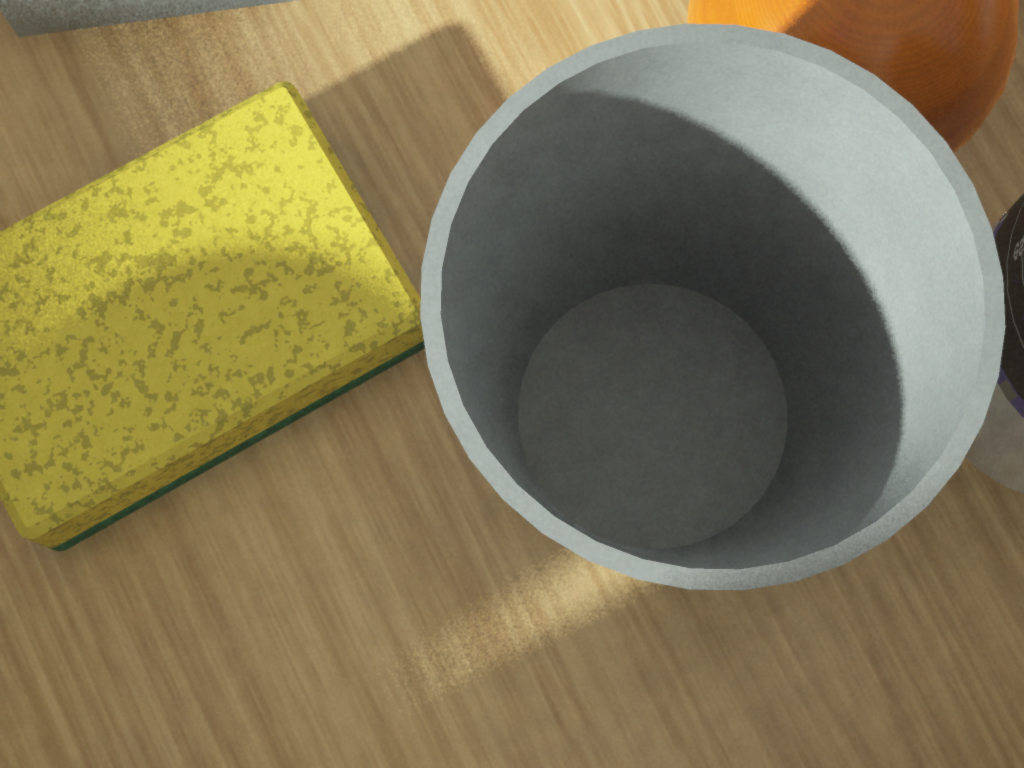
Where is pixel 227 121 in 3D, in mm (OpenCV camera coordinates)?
(-56, -52, 327)

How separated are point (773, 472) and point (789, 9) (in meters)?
0.09

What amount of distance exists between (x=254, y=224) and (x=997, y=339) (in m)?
0.15

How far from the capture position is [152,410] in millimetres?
315

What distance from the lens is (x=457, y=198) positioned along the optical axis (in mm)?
249

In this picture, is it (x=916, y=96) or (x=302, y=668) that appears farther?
(x=302, y=668)

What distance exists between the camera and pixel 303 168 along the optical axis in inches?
12.80

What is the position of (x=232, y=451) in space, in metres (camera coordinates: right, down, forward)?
(-0.056, 0.014, 0.333)

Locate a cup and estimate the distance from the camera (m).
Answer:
(712, 306), 0.342 m

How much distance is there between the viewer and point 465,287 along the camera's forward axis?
266mm

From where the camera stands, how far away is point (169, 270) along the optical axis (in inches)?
12.62

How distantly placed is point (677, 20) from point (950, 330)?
0.13 m

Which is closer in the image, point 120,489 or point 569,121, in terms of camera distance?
point 569,121

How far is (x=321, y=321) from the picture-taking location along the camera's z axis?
319 mm

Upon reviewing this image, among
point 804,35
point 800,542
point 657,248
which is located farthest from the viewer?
point 657,248

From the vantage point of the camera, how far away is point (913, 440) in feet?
0.85

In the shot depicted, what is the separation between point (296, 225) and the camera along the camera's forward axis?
1.059 feet
